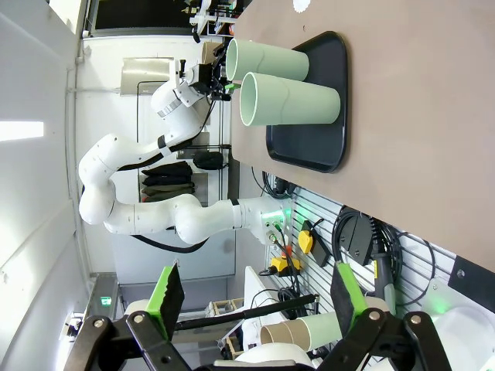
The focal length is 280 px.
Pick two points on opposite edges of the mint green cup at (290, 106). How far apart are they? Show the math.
True size ≈ 7.3 cm
Edges: (290, 79), (290, 124)
Apparent size = 124 - 79 = 45 px
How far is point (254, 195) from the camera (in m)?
3.39
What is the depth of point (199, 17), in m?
2.95
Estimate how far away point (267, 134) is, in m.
0.75
